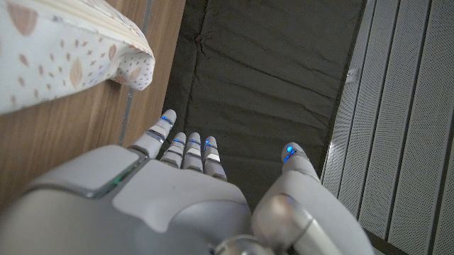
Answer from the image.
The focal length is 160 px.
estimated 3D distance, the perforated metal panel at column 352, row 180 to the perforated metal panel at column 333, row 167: 19.8 centimetres
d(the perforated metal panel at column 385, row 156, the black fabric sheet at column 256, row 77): 123.0 centimetres
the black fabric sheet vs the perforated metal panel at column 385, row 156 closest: the black fabric sheet
